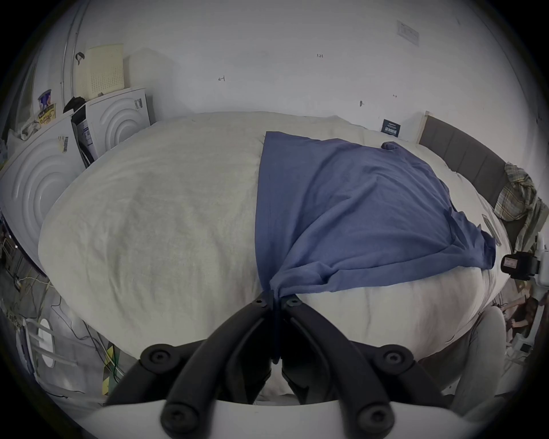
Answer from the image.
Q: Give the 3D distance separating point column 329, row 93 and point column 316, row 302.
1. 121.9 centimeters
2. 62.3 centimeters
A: 1
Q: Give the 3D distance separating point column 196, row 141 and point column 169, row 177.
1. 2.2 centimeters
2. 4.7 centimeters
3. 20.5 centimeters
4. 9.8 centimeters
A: 3
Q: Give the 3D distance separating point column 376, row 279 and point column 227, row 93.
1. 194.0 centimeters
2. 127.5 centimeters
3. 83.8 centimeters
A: 2
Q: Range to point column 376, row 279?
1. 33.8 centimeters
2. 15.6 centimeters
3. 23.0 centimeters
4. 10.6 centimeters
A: 2
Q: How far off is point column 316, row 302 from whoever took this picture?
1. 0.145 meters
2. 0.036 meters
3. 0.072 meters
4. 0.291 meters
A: 1
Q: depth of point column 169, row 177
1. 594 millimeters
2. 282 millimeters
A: 2
